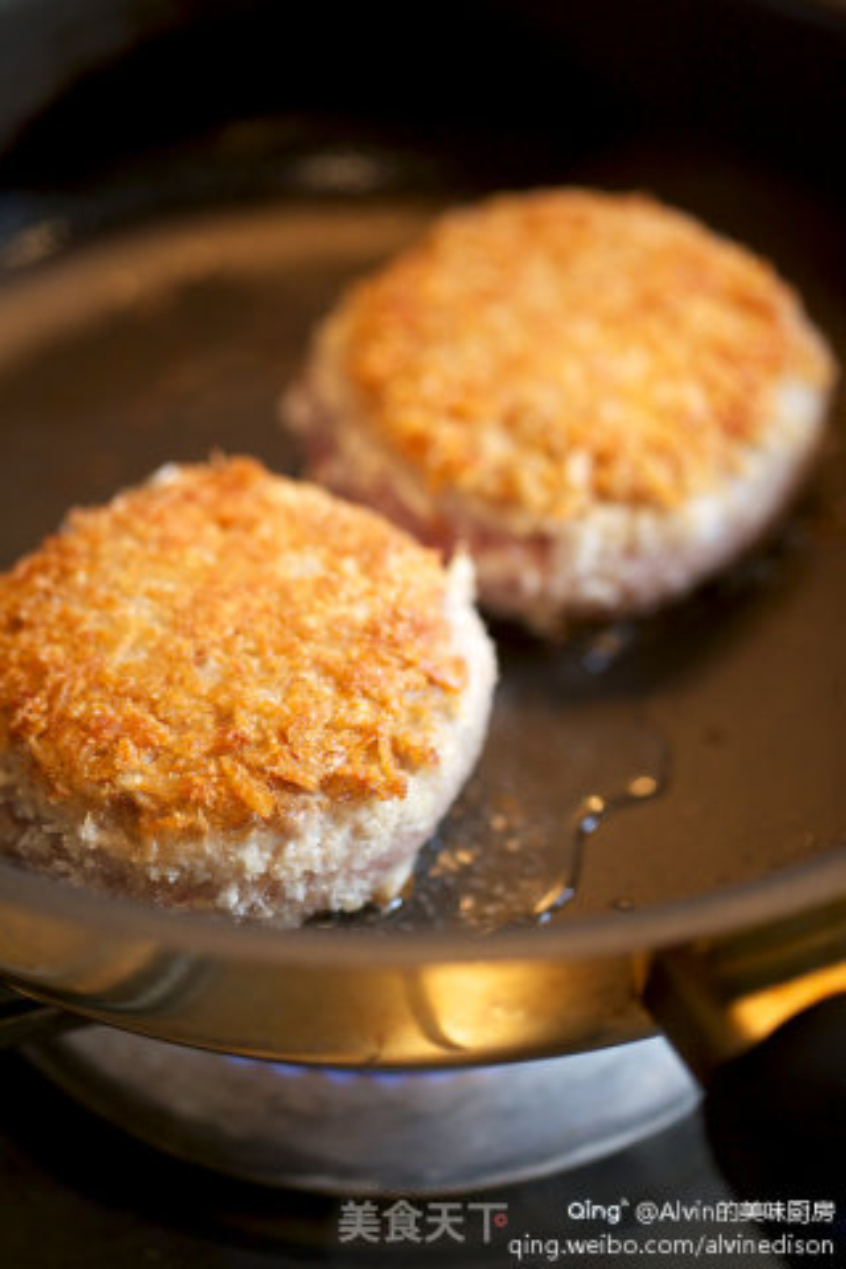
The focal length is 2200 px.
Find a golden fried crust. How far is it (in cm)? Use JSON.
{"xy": [575, 350], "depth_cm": 37.6}
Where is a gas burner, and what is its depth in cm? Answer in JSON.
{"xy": [371, 1111], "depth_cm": 31.0}
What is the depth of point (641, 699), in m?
0.36
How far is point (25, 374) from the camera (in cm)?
41.9
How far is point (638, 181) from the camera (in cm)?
44.7
